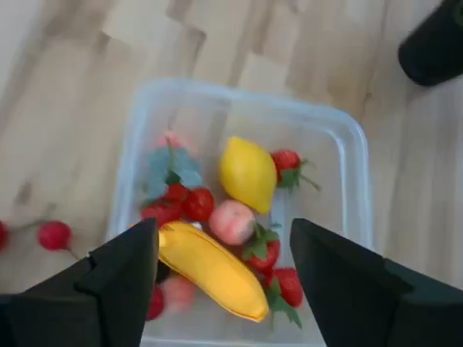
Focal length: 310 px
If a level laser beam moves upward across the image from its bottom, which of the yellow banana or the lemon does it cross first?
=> The yellow banana.
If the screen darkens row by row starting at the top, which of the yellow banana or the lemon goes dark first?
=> The lemon.
